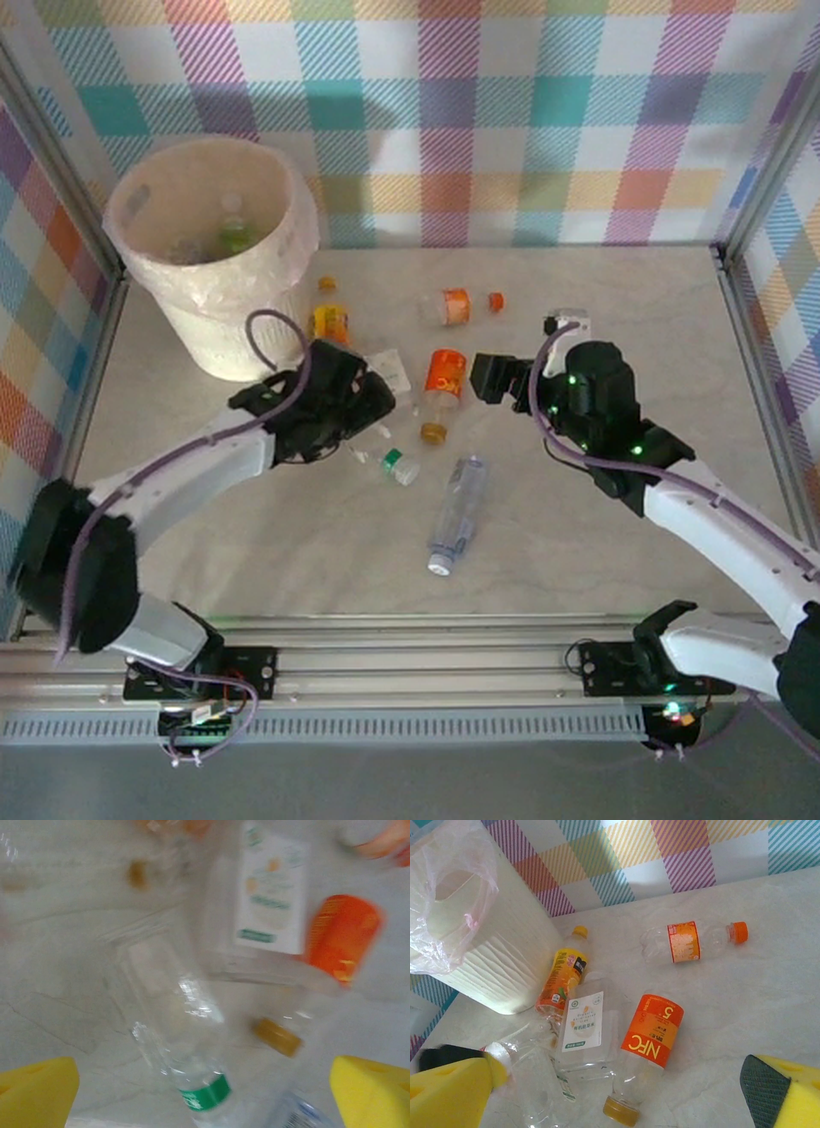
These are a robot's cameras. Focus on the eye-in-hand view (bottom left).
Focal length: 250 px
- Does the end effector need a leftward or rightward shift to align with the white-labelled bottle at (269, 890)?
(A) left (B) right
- (B)
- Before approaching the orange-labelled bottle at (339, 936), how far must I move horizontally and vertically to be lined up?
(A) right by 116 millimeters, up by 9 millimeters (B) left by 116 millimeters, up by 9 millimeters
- (A)
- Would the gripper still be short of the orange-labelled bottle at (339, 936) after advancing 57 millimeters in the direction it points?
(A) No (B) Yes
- (B)
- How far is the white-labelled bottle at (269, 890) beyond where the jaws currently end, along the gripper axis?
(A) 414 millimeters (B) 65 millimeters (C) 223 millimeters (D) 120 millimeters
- (D)
